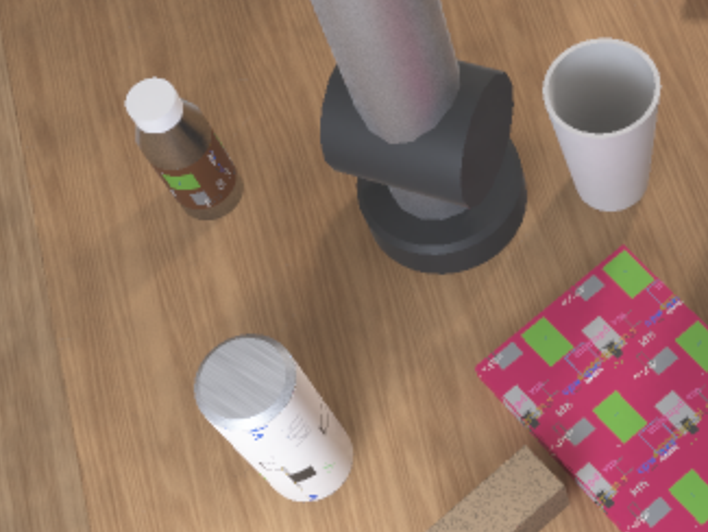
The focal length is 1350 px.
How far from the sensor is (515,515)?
2.404 ft

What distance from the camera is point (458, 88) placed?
2.450 feet

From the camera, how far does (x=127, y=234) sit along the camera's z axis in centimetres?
91.9

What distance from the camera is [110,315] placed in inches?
35.20

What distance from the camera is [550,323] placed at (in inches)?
31.62

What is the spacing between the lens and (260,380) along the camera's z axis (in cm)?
69.8

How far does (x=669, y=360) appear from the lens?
2.542 ft
